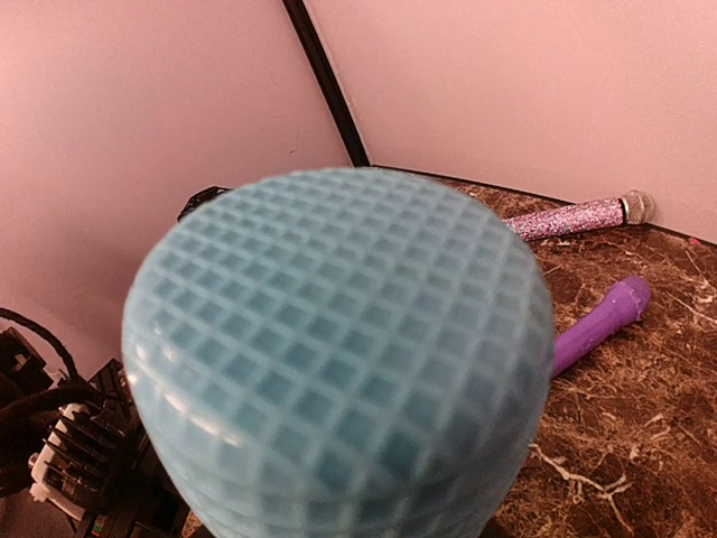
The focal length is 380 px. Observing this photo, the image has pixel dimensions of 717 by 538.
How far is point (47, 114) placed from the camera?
472 millimetres

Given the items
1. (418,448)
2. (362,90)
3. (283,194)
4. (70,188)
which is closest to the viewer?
(418,448)

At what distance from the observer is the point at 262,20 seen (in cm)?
66.3

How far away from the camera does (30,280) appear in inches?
20.80

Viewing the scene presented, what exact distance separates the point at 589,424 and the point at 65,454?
39.5 cm

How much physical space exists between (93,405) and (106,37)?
68.0 cm

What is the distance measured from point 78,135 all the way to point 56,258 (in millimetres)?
221

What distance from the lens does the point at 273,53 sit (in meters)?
0.706

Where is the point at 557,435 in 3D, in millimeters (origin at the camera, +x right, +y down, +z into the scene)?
(200, 158, 307)

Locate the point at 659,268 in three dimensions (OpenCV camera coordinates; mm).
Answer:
(401, -2, 383)

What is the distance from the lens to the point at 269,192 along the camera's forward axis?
0.220ft

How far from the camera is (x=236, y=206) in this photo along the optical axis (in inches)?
2.53

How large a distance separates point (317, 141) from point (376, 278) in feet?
2.786

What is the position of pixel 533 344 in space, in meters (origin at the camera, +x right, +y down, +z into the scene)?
(0.025, 0.010, 0.048)

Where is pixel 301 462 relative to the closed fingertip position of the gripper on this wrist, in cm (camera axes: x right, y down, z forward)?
(-0.5, -3.1, -5.6)

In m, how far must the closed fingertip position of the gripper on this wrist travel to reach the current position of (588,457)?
0.312

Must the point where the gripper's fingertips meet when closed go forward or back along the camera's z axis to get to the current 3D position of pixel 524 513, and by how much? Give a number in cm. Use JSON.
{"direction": "forward", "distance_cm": 17.1}

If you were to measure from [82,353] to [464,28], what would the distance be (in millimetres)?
893

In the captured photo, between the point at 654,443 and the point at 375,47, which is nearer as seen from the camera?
the point at 654,443

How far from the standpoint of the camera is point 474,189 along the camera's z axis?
650 mm

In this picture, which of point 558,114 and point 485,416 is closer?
point 485,416

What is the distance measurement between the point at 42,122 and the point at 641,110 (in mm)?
903

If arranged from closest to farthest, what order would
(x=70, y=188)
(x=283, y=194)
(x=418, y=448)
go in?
(x=418, y=448), (x=283, y=194), (x=70, y=188)

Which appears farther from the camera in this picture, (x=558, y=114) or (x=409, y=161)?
(x=409, y=161)

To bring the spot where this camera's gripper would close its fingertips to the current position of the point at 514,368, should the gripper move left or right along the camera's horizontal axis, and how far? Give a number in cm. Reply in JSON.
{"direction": "right", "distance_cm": 2.1}

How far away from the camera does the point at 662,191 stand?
408 mm

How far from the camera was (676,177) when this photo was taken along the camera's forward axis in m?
0.381
